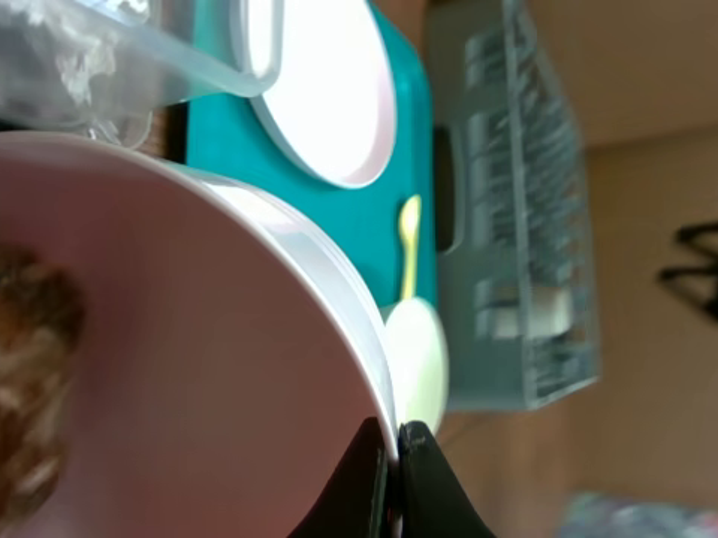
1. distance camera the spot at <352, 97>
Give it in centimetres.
41.4
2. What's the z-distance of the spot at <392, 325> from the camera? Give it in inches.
15.5
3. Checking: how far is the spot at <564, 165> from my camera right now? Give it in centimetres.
82.2
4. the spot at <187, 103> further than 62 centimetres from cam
nope
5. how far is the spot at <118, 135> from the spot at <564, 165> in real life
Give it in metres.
0.760
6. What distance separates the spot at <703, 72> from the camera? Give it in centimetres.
75.3
